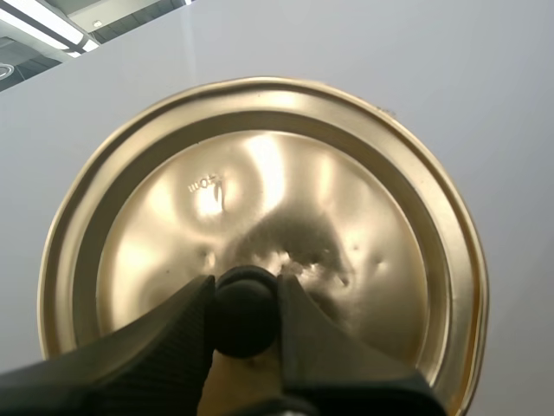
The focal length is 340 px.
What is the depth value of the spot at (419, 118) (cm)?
Close to 38.5 cm.
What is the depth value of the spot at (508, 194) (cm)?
The camera is 40.8 cm from the spot at (508, 194).
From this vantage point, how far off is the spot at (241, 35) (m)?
Close to 0.437 m.
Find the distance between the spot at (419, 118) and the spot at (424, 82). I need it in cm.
Looks like 4.4 cm.
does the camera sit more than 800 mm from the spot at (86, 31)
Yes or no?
no
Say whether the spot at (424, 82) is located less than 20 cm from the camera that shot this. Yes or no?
no
